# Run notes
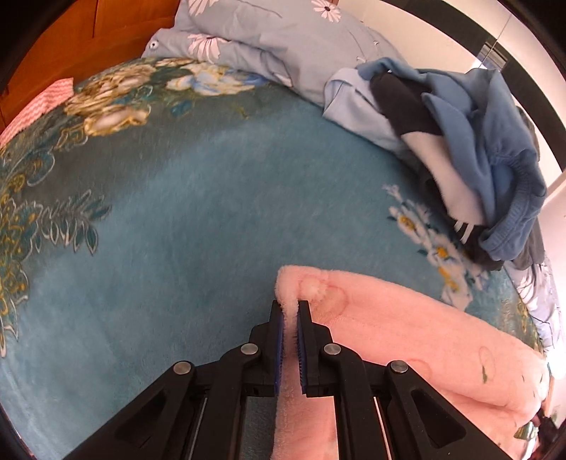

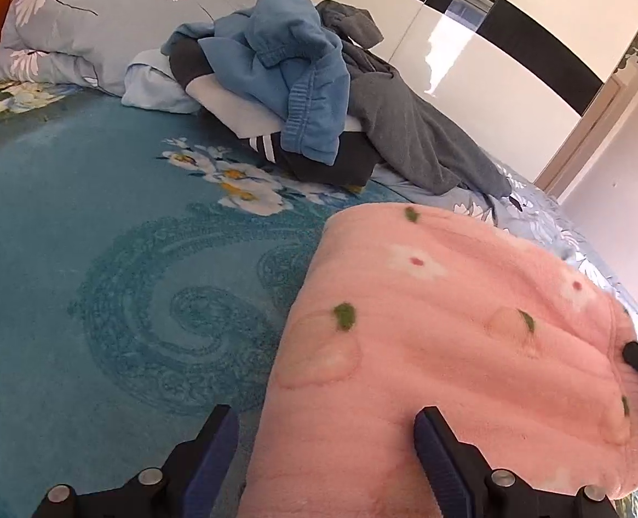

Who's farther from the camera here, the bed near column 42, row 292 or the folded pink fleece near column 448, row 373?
the bed
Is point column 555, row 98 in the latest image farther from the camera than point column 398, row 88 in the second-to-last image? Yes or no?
yes
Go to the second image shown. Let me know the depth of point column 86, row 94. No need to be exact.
around 42cm
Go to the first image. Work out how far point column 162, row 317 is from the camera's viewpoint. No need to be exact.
around 12cm
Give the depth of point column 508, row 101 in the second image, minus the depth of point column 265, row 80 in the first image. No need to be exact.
113cm
